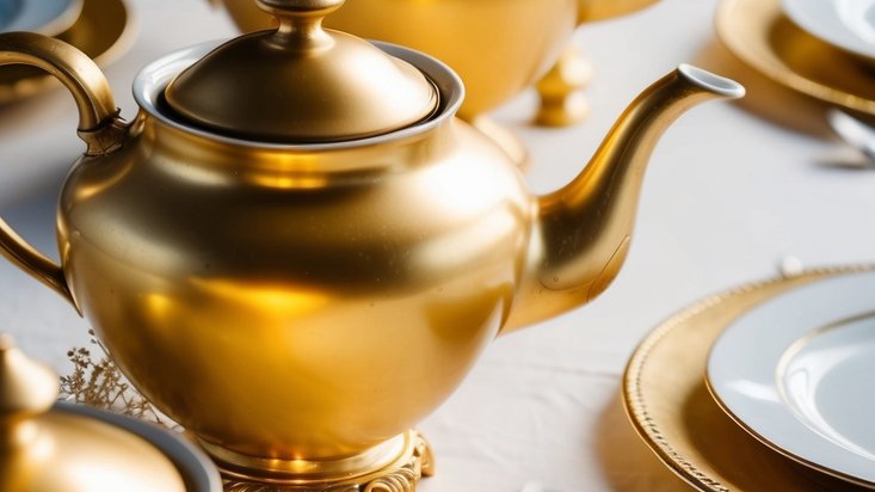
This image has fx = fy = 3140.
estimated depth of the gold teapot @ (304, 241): 116.4 centimeters.
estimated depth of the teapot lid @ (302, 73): 117.6 centimeters.
